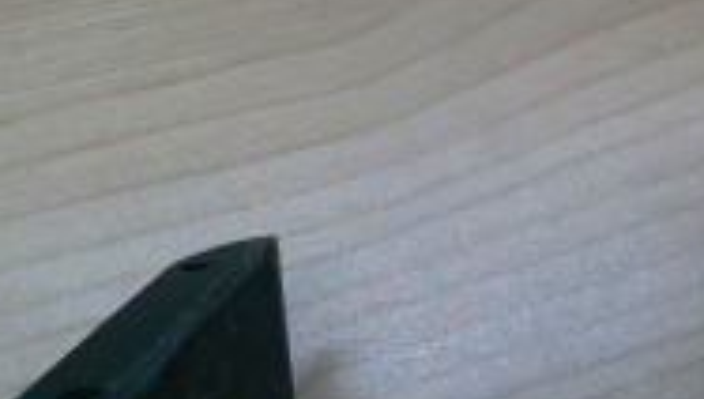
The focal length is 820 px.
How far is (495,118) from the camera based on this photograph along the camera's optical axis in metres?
0.145

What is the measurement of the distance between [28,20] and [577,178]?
4.16 inches

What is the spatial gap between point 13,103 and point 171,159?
0.103ft

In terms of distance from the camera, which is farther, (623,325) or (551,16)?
(551,16)

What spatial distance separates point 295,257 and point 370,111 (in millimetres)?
30

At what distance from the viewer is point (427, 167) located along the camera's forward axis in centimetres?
14.2

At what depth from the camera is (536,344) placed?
0.124 meters

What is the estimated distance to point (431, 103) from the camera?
148mm

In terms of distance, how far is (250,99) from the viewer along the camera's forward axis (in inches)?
6.05

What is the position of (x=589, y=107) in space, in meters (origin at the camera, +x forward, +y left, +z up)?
(0.143, -0.042, 0.017)

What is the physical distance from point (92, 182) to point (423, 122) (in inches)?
2.23

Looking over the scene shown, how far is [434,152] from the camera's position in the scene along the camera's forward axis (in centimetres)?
14.3

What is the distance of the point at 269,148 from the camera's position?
0.148 m

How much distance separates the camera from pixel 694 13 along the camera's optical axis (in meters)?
0.149

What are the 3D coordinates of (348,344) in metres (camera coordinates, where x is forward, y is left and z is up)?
(0.130, 0.000, -0.023)

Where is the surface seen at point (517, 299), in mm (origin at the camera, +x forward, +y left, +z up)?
(128, -26, -16)

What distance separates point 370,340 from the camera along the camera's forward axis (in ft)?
0.423

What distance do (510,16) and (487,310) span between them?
0.195 feet

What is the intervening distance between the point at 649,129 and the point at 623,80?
0.011 m

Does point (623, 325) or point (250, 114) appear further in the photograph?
point (250, 114)
